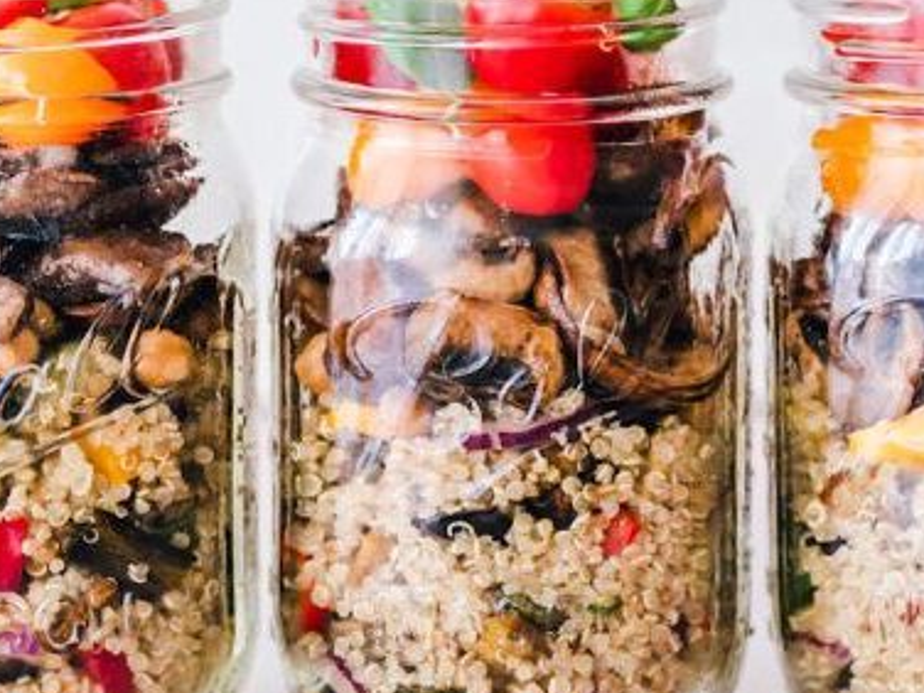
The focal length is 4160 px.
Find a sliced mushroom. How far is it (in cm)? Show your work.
Position in the image: (605, 328)
Opposite edges: (546, 264), (689, 399)
Apparent span = √((689 − 546)² + (399 − 264)²) = 197 px
Physical span ≈ 3.2 cm
Depth = focal length × physical span ÷ apparent span = 4160 × 3.2 ÷ 197 = 67.6 cm
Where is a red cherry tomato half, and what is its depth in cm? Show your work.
Position in the image: (541, 43)
Opposite edges: (465, 18), (625, 67)
Apparent span = √((625 − 465)² + (67 − 18)²) = 167 px
Physical span ≈ 2.8 cm
Depth = focal length × physical span ÷ apparent span = 4160 × 2.8 ÷ 167 = 69.7 cm
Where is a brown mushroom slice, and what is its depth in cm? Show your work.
Position in the image: (109, 269)
Opposite edges: (33, 281), (190, 251)
Apparent span = √((190 − 33)² + (281 − 251)²) = 160 px
Physical span ≈ 2.7 cm
Depth = focal length × physical span ÷ apparent span = 4160 × 2.7 ÷ 160 = 70.2 cm
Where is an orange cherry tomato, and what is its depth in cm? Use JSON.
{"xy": [915, 168], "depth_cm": 69.3}
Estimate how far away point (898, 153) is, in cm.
69.7
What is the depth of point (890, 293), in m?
0.69
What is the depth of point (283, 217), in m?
0.73
